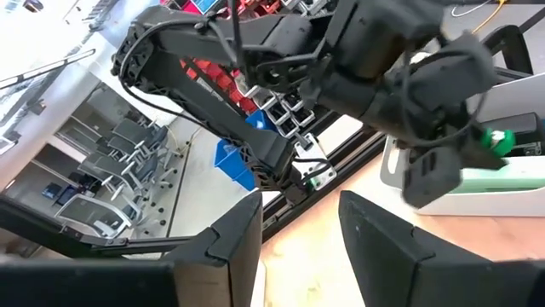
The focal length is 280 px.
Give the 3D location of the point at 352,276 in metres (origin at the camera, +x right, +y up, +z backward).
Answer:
(0.111, -0.171, -0.387)

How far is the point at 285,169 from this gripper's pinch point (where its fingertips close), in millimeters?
380

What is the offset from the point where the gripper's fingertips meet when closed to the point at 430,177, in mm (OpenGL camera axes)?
(119, 0, -117)

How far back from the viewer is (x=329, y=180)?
51.5 cm

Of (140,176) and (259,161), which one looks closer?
(259,161)

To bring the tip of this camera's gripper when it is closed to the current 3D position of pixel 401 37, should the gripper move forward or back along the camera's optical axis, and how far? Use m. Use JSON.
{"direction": "forward", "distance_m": 0.093}

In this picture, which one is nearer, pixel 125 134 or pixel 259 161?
pixel 259 161

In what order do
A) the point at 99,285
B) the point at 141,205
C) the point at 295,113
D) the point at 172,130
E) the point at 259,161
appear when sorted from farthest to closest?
the point at 172,130 → the point at 141,205 → the point at 295,113 → the point at 259,161 → the point at 99,285

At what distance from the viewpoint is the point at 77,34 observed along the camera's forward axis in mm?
4113

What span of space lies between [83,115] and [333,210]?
5084 millimetres

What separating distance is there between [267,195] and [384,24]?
491mm

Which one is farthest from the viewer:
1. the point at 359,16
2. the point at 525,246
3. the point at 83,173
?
the point at 83,173

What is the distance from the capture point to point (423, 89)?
0.25 m

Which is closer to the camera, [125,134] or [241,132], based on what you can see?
[241,132]

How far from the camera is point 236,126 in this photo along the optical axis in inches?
17.95

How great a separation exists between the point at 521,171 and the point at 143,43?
44.3 cm

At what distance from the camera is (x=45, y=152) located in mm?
4132

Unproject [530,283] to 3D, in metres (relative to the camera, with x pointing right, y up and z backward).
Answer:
(0.033, -0.016, -0.035)

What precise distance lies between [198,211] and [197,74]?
1.42m

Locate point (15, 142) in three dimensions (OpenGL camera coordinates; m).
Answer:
(-3.802, 0.181, -4.028)

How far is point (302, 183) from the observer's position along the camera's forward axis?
529 millimetres

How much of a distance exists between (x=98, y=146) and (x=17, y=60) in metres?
1.45

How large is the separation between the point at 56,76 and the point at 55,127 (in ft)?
2.56

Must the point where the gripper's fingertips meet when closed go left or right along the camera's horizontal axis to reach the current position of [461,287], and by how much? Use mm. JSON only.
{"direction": "right", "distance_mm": 21}

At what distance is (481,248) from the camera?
1.001 ft

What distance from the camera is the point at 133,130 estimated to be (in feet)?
14.45

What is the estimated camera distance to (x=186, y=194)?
138.13 inches
